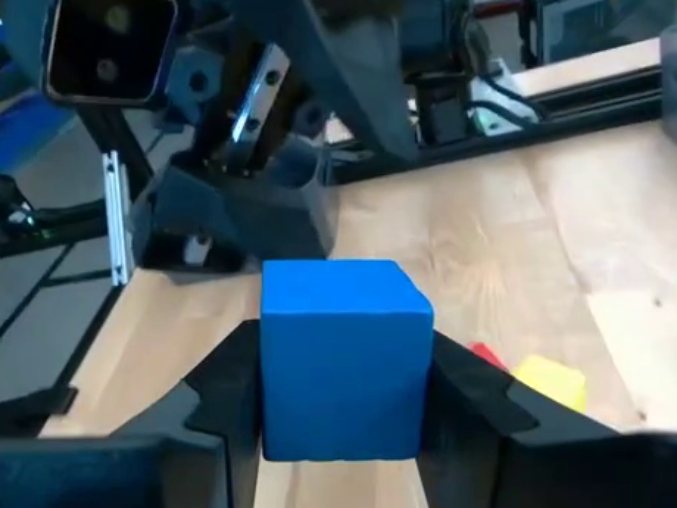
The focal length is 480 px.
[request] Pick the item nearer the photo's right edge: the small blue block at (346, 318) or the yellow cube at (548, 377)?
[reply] The yellow cube.
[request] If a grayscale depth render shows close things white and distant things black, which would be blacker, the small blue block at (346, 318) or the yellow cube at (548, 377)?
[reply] The yellow cube.
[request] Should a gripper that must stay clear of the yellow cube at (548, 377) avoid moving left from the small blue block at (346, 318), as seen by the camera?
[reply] No.
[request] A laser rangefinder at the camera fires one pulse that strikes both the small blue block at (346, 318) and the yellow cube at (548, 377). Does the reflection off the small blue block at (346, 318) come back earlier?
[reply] Yes.
